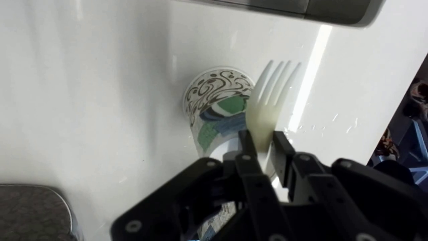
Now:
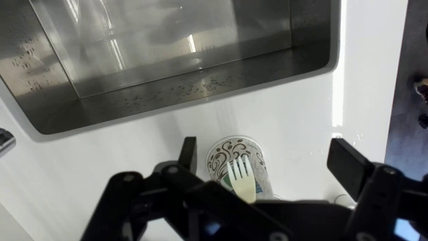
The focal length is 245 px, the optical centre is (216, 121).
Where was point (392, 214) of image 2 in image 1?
on the gripper
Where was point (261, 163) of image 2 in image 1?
hidden
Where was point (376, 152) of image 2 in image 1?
[365, 148]
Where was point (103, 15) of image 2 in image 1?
out of view
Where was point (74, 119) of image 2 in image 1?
out of view
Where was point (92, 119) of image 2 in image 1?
out of view
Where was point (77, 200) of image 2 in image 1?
out of view
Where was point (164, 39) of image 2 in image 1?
out of view
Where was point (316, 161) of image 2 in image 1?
[303, 139]
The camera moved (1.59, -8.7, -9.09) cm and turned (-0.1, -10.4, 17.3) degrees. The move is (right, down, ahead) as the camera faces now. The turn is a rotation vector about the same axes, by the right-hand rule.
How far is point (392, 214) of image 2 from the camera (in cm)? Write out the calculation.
In image 1: it moves with the camera, so can't triangulate
Depth: about 8.2 cm
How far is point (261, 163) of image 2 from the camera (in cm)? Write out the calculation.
In image 1: hidden, so can't triangulate
Depth: about 32.8 cm
